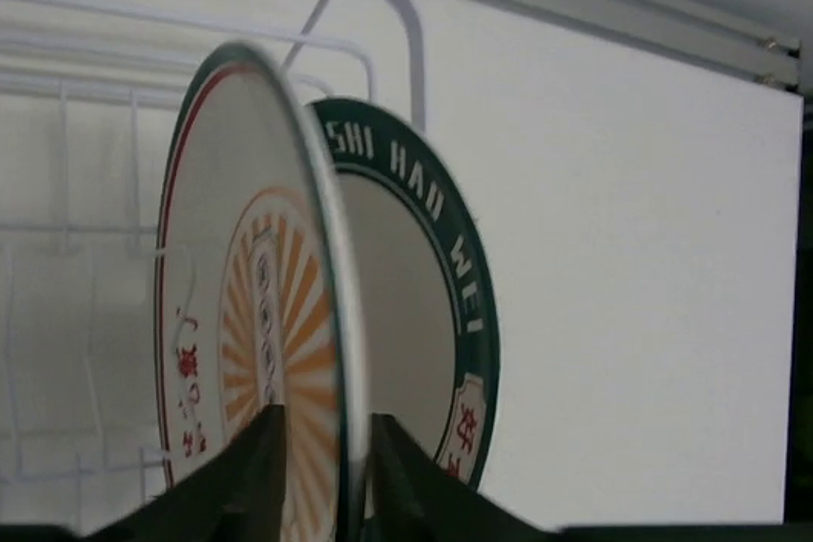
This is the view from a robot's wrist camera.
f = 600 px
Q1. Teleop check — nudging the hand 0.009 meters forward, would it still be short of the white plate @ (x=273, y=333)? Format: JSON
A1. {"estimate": true}

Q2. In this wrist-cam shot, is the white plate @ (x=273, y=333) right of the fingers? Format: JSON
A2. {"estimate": false}

